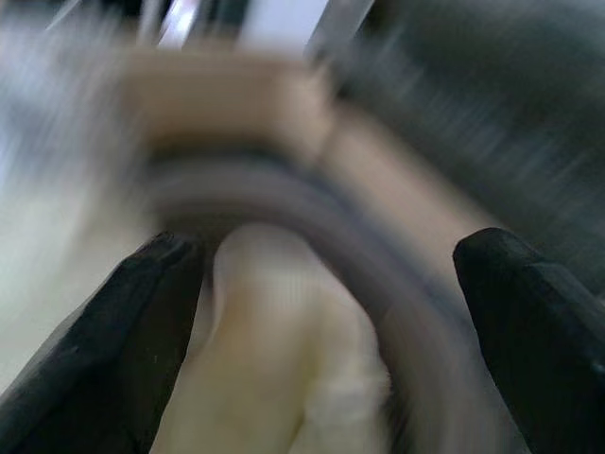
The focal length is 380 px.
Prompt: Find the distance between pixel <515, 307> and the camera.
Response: 0.073 m

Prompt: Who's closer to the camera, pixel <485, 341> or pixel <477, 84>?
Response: pixel <485, 341>

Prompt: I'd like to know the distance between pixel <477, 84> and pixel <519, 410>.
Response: 0.313 m

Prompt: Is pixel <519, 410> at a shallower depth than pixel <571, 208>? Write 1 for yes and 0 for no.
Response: 1

